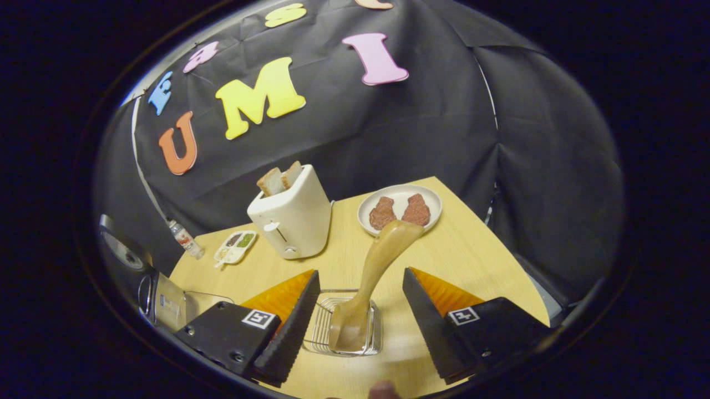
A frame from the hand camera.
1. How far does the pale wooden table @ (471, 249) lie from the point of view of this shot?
256 mm
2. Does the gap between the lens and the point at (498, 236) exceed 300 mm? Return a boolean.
True
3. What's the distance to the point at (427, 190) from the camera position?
416 mm
